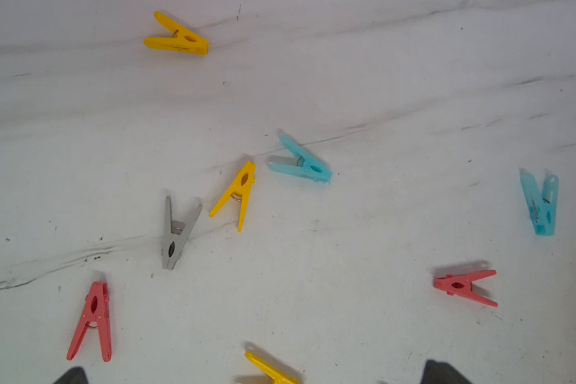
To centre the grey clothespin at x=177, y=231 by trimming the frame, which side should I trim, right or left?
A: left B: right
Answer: B
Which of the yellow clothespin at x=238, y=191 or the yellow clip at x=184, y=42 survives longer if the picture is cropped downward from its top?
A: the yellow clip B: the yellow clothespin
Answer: B
